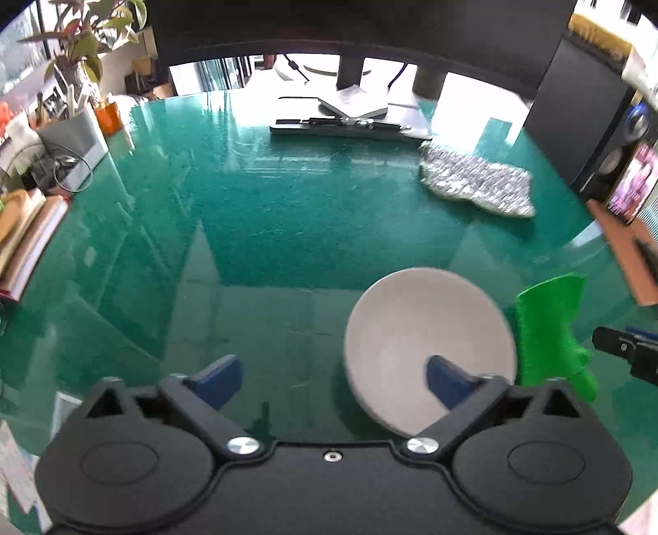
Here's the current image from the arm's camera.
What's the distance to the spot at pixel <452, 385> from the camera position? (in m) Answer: 0.108 m
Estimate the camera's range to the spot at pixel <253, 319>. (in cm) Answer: 23.0 cm
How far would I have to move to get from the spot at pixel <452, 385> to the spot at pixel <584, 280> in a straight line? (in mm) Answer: 202 mm
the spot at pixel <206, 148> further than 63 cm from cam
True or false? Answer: false
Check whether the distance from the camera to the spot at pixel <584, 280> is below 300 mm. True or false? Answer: true
